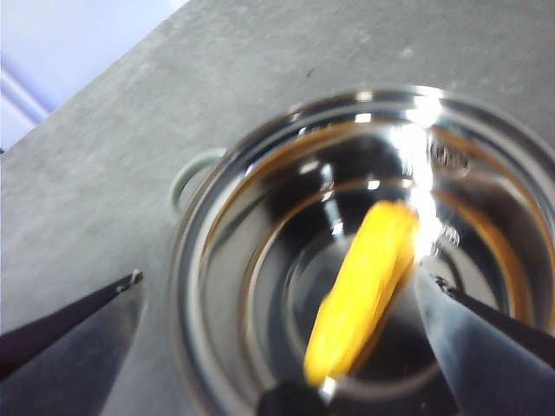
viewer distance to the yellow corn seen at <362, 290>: 0.254 metres
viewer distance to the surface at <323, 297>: 0.324 metres
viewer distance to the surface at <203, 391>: 0.208 metres
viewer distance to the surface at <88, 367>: 0.097 metres
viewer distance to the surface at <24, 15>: 1.052 metres
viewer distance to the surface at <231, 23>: 0.618 metres
